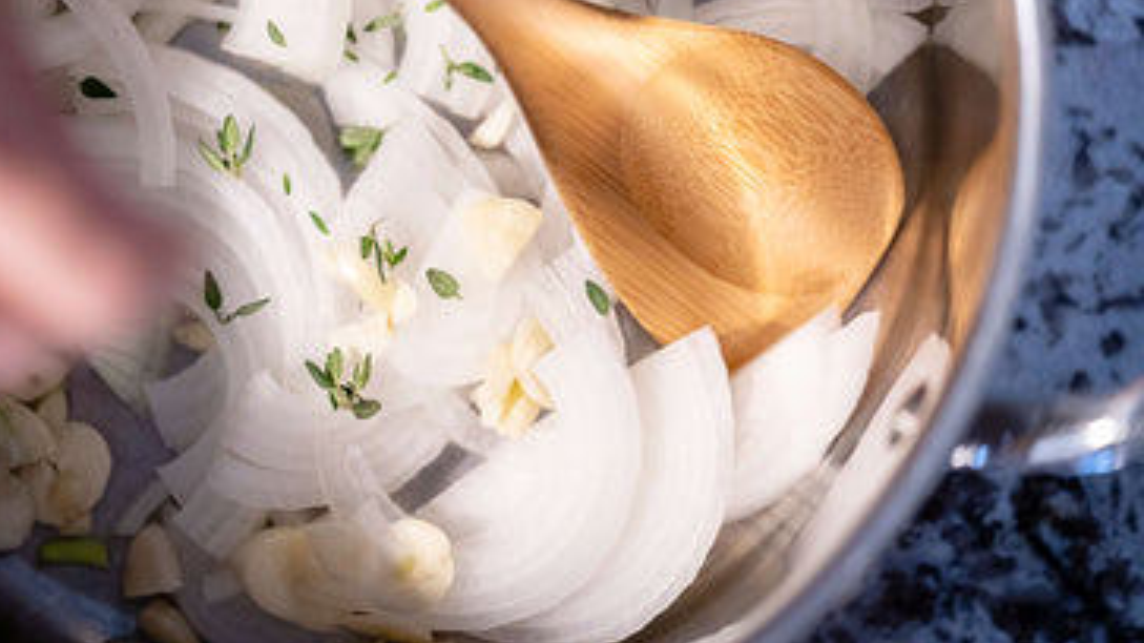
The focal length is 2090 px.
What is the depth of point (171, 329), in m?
0.418
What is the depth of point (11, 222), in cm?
31.7
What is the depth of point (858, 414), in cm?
39.6
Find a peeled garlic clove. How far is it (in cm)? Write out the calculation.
Position in the image: (382, 562)
Edges: (310, 546), (455, 572)
Apparent size = sqrt((455 - 310)^2 + (572 - 546)^2) = 147 px
Actual size ≈ 2.8 cm
Distance from the camera = focal length * actual size / apparent size = 2090 * 2.8 / 147 = 39.8 cm
